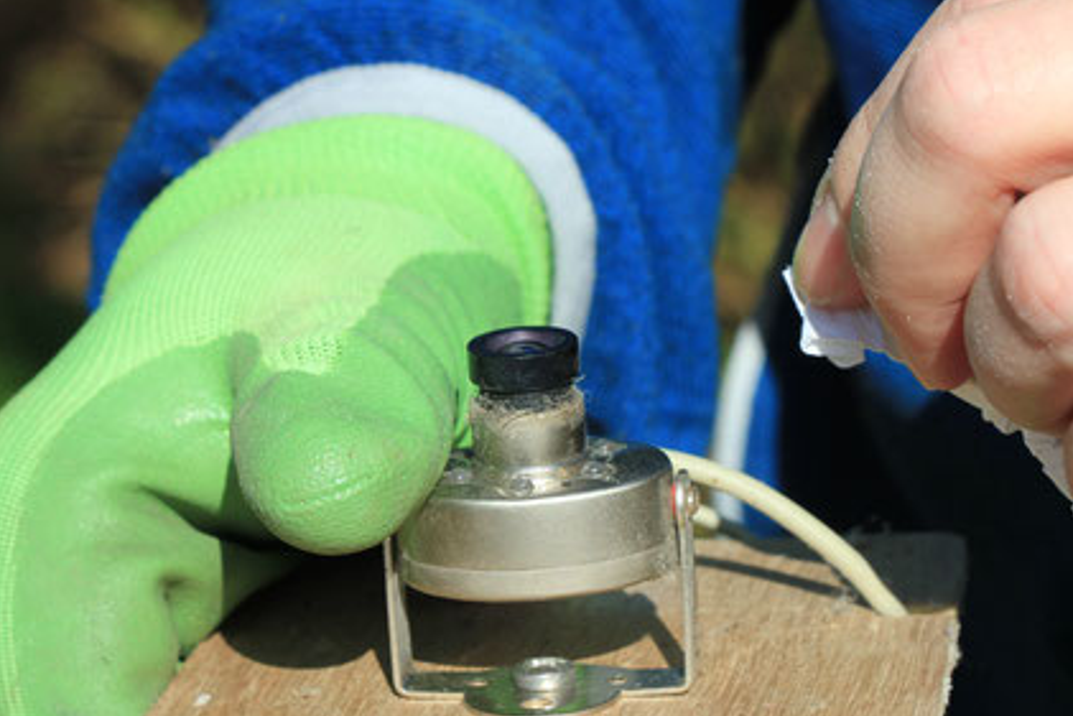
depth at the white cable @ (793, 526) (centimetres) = 39.4
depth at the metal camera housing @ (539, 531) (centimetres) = 35.7
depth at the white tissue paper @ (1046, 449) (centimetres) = 34.6
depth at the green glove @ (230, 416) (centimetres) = 37.4
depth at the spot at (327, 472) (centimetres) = 34.1
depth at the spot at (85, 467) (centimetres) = 37.0
